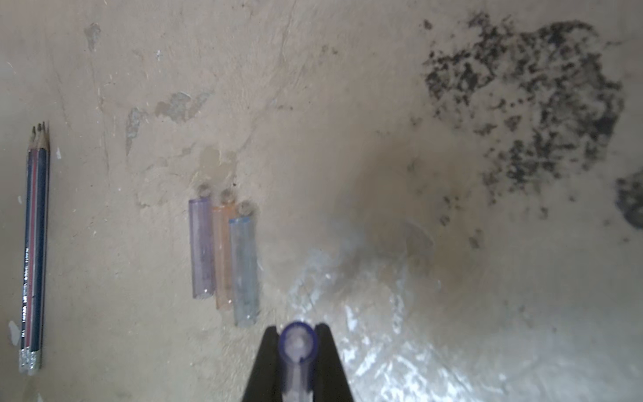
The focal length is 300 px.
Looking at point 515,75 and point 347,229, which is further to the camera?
point 347,229

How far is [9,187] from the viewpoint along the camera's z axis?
23.0cm

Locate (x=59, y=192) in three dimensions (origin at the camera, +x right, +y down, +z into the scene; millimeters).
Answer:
(-197, -6, 202)

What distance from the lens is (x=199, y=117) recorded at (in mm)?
148

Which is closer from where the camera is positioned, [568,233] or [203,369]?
[568,233]

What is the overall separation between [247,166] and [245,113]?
2.4 centimetres

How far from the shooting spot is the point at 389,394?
0.415 feet

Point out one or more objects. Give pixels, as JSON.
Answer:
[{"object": "clear purple protective cover", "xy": [297, 352]}]

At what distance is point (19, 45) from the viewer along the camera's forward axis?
208 millimetres

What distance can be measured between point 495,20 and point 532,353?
10.3 cm

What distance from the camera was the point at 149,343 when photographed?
0.177m

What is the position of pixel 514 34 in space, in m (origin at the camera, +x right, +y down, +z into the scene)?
(0.062, -0.051, 0.099)

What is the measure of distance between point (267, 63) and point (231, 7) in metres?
0.035

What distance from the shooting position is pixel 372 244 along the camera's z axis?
122 millimetres

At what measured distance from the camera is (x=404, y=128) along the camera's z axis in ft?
0.373

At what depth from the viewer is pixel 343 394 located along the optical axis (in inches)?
2.83

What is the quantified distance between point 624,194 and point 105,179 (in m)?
0.245

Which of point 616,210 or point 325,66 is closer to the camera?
point 616,210
